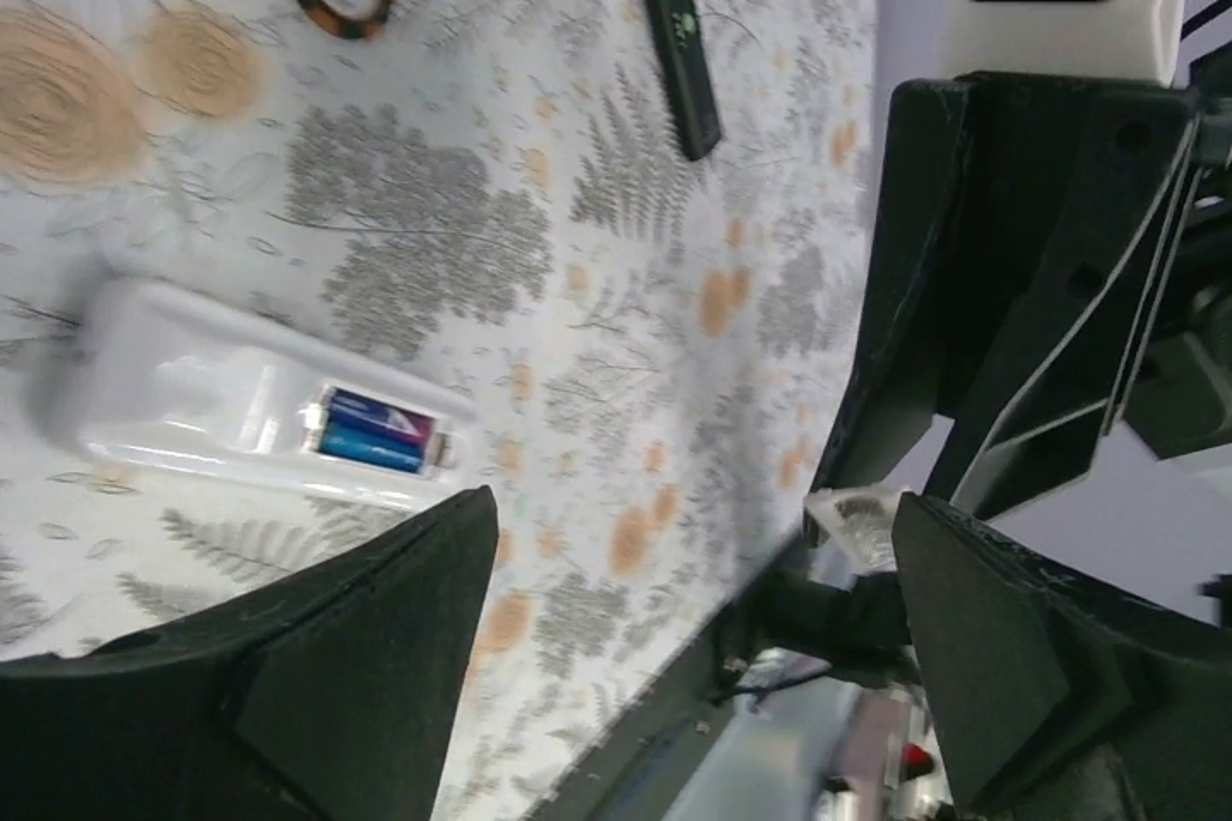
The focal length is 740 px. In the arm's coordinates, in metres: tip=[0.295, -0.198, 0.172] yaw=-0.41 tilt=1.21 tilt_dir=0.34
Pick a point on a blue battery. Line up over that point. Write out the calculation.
Blue battery: at (349, 443)
Going straight down, the gripper lands at: (272, 440)
Error right in the image ≈ 0.027 m
Error up in the image ≈ -0.006 m
Image right, in the arm's axes = (cos(yaw), sin(yaw)) = (cos(-0.41), sin(-0.41)) = (0.917, -0.399)
Image up, in the arm's axes = (-sin(yaw), cos(yaw)) = (0.399, 0.917)
Move = error right · image right + error up · image up = 0.027 · (0.917, -0.399) + (-0.006) · (0.399, 0.917) = (0.022, -0.016) m
New position = tip + move = (0.295, -0.198) + (0.022, -0.016) = (0.317, -0.214) m
Distance to move = √(0.022² + (-0.016)²) = 0.027 m
Lined up to begin with (within 0.02 m)? 0.027 ≥ 0.02, so no
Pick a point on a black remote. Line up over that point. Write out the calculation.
Black remote: at (692, 106)
Going straight down, the gripper lands at: (272, 440)
Error right in the image ≈ 0.265 m
Error up in the image ≈ 0.145 m
Image right, in the arm's axes = (cos(yaw), sin(yaw)) = (cos(-0.41), sin(-0.41)) = (0.917, -0.399)
Image up, in the arm's axes = (-sin(yaw), cos(yaw)) = (0.399, 0.917)
Move = error right · image right + error up · image up = 0.265 · (0.917, -0.399) + 0.145 · (0.399, 0.917) = (0.301, 0.027) m
New position = tip + move = (0.295, -0.198) + (0.301, 0.027) = (0.596, -0.171) m
Distance to move = √(0.301² + 0.027²) = 0.302 m
Lined up to begin with (within 0.02 m)? 0.302 ≥ 0.02, so no
